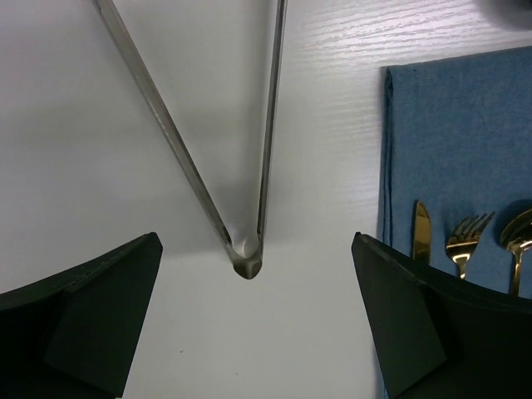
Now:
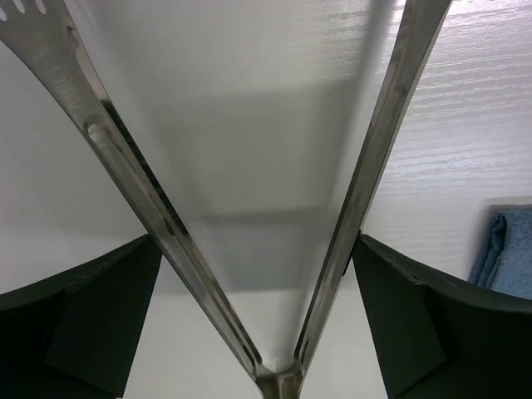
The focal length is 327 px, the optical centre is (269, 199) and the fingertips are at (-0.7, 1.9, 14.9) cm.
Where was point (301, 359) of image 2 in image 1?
[262, 231]
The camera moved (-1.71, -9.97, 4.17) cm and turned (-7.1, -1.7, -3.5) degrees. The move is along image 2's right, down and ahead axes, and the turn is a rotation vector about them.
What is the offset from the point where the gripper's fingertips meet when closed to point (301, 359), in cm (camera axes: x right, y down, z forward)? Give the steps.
In image 1: (262, 231)
Lens distortion: small
With the camera's turn undone = (262, 231) rotated by (7.1, 1.7, 3.5) degrees = (271, 190)
Disparity in y = 190 - 359 = -169 px
Pixels from centre = 190 - 199 = -9 px
Depth = (focal length · move down - pixels from centre · move ahead) / disparity = (327 · (-9.97) - (-9) · 4.17) / (-169) = (-3260.19 - (-37.53)) / (-169) = -3222.66 / (-169) = 19.1 cm
Right of the camera = (x - centre x) · depth / focal length = (301 - 269) · 19.1 / 327 = 1.9 cm
Down from the camera = (y - centre y) · depth / focal length = (359 - 199) · 19.1 / 327 = 9.3 cm
From the fingertips = (right, down, depth) - fingertips = (1.9, 9.3, 19.1) - (-0.7, 1.9, 14.9) = (2.6, 7.4, 4.2) cm
Would the fingertips close on that exact spot? no
